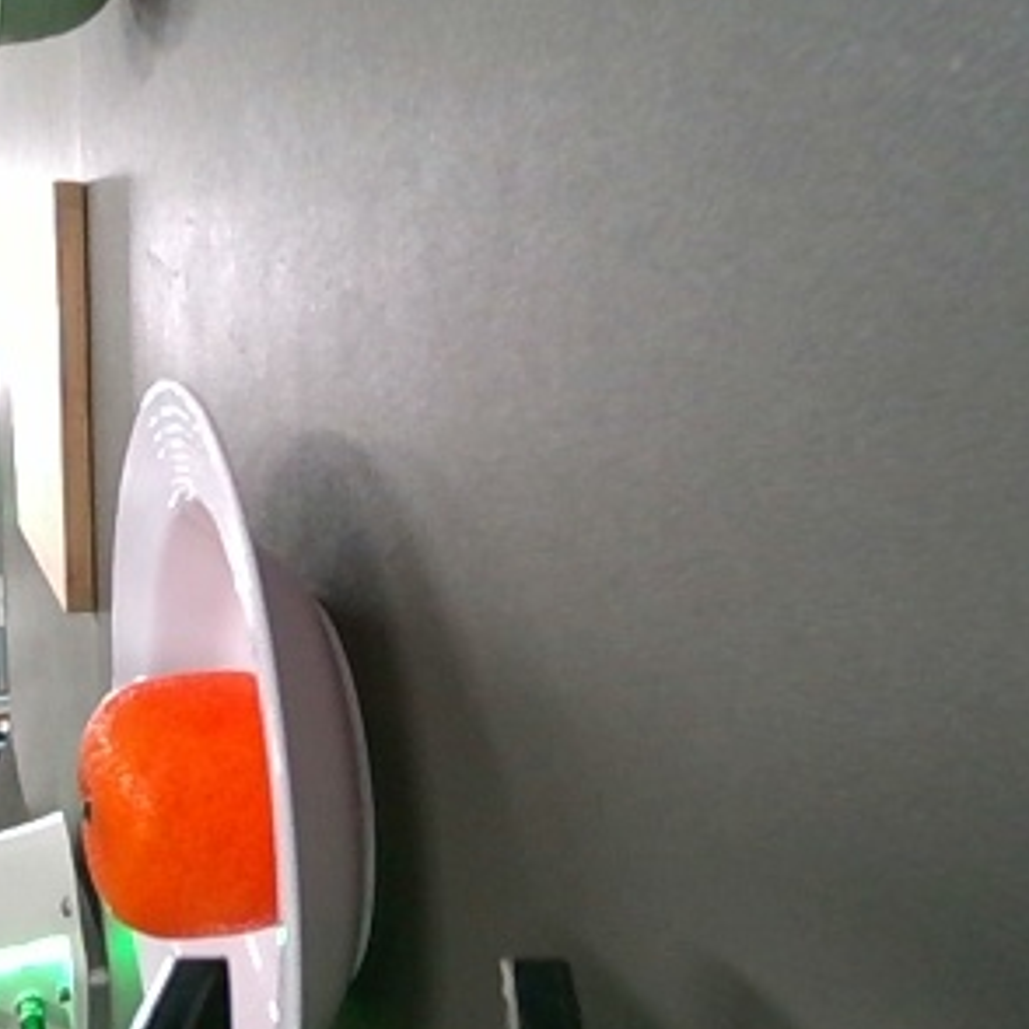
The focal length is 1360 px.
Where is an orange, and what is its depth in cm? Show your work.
Pixel: (176, 796)
Edges: (164, 678), (192, 936)
Span in the image = √((192 − 164)² + (936 − 678)²) = 260 px
Physical span ≈ 6.1 cm
Depth = focal length × physical span ÷ span in the image = 1360 × 6.1 ÷ 260 = 31.9 cm
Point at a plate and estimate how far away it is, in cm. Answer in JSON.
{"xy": [194, 565], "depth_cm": 38.5}
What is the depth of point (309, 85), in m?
0.330
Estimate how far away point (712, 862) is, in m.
0.182
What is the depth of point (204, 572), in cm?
38.3
